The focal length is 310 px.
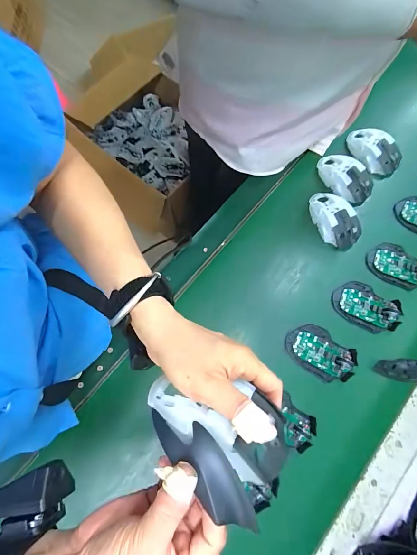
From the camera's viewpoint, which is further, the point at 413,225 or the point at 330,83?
the point at 413,225

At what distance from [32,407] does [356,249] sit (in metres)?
0.550

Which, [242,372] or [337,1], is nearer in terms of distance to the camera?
[242,372]

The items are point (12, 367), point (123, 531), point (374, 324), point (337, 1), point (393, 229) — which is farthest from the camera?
point (393, 229)

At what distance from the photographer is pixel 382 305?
534mm

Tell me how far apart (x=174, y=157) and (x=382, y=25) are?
879mm

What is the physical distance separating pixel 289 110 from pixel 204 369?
1.382 feet

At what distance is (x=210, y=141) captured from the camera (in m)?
0.568

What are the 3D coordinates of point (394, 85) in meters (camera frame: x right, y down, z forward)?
(0.425, -0.438, 0.700)

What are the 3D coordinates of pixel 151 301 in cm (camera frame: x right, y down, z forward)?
(-4.7, 2.0, 25.3)

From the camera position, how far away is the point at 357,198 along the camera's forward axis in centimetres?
59.0

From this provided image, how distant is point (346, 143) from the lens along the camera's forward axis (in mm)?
614

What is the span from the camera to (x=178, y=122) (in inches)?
44.41

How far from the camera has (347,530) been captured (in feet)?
1.489

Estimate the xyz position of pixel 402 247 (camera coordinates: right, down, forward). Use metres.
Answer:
(0.367, -0.057, 0.579)

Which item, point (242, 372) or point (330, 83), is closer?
point (242, 372)

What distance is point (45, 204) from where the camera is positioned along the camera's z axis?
0.295m

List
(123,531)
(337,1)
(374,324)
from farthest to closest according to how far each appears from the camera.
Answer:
(374,324), (337,1), (123,531)

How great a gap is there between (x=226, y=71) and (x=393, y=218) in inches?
16.19

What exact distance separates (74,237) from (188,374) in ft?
0.561

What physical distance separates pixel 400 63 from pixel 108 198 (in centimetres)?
74.6

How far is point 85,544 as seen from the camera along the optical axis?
8.39 inches

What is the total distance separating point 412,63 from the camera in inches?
26.20
